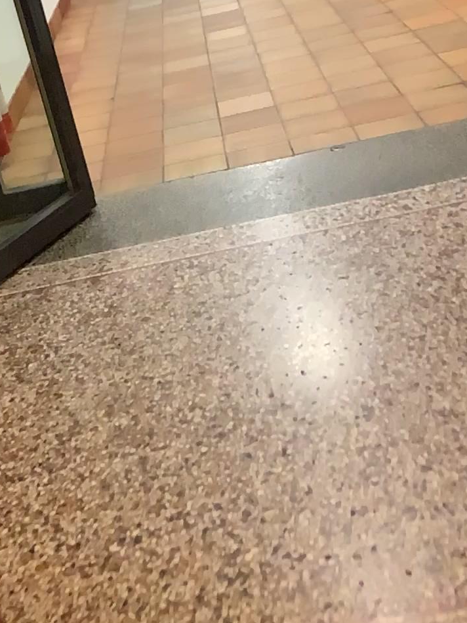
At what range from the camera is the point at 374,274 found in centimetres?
289

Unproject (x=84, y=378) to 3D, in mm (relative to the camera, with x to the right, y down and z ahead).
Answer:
(-386, 172, 2715)

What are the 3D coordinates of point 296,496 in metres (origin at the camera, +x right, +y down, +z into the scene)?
(0.12, 0.37, 2.13)

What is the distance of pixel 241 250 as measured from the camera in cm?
320

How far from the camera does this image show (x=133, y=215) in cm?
361

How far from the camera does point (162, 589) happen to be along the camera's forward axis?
1966mm

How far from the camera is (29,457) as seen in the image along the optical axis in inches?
95.8

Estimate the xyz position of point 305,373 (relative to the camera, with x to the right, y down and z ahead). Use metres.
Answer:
(0.17, 0.15, 2.52)

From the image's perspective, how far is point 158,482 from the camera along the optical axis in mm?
2262

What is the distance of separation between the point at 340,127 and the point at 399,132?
26 centimetres

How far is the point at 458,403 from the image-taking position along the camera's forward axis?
7.56 feet

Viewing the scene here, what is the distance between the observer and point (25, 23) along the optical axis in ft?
11.0

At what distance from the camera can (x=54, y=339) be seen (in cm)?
294
